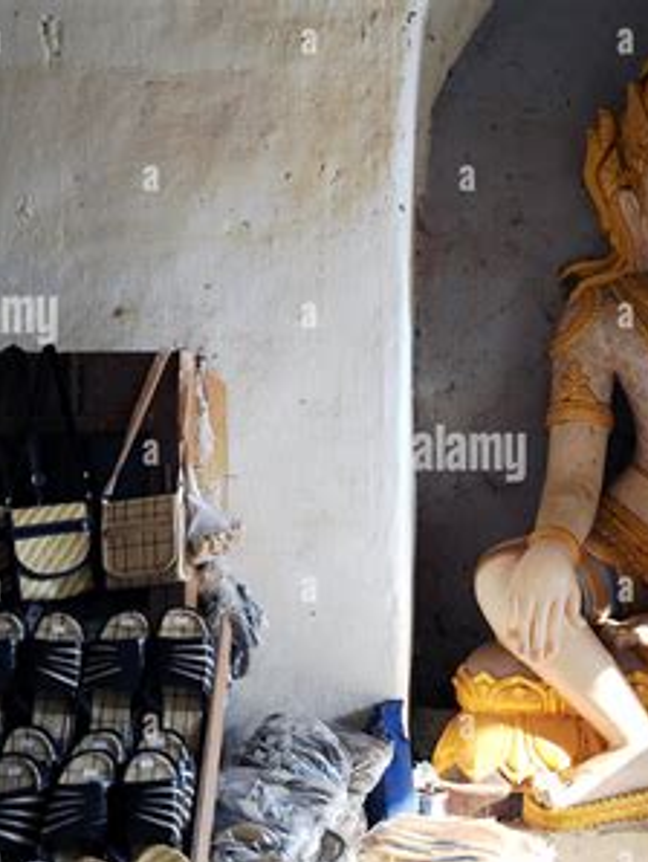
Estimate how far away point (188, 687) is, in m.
3.834
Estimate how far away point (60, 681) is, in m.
3.805
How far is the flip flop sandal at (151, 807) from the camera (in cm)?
353.7
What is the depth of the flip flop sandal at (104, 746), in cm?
369.9
